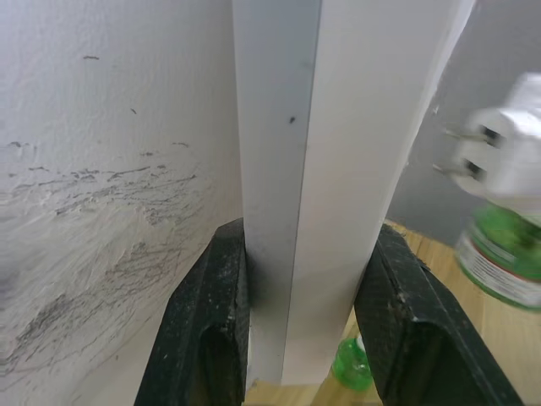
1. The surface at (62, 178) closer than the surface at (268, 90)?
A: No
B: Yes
A
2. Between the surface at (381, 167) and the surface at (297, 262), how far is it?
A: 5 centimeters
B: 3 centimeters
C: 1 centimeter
B
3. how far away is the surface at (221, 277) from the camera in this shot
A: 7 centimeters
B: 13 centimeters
A
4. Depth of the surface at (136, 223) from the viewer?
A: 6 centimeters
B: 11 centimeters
B
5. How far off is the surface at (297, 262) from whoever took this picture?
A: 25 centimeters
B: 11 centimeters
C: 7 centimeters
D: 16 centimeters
C
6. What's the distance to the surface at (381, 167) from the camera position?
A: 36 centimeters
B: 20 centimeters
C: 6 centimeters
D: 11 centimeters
C
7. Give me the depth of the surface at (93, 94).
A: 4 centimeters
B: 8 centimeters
B
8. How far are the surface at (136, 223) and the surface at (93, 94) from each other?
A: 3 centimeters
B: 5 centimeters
B
